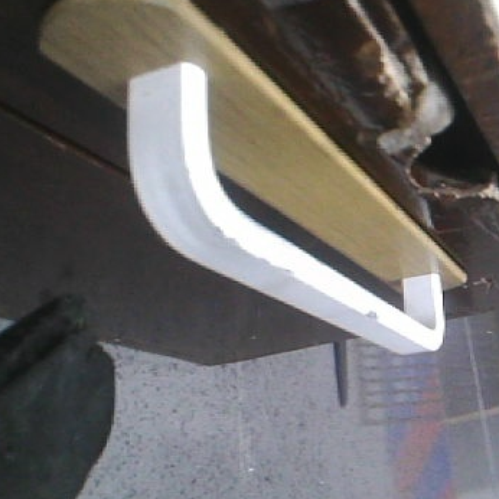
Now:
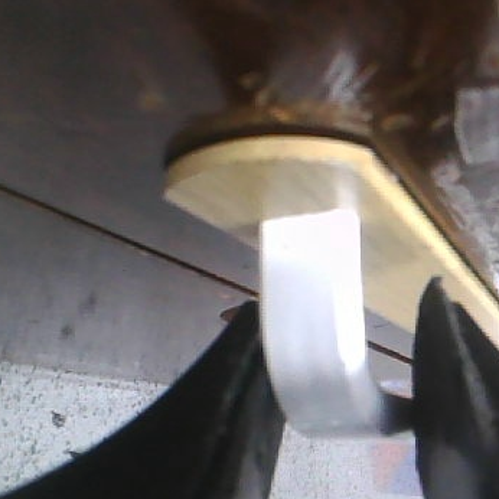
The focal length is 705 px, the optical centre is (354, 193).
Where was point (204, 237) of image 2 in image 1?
[87, 104]
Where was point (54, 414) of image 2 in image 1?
hidden
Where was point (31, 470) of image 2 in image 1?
hidden
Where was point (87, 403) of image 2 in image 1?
hidden
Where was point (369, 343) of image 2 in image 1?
hidden
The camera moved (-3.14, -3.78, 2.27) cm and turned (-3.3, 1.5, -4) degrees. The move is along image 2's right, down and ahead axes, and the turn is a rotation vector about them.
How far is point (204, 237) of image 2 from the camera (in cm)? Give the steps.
Same point in image 1: (87, 104)
Lens distortion: small
With the camera's turn undone = (87, 104) rotated by (3.3, -1.5, 4) degrees = (71, 42)
Shift in y = 42 - 237 = -195 px
Pixels from centre = 42 - 193 = -151 px
Depth = (focal length * move down - pixels from centre * move ahead) / shift = (705 * (-3.78) - (-151) * 2.27) / (-195) = (-2664.9 - (-342.77)) / (-195) = -2322.13 / (-195) = 11.9 cm
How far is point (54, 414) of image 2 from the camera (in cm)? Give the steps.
Same point in image 1: hidden, so can't triangulate
Estimated depth ~ 25.5 cm
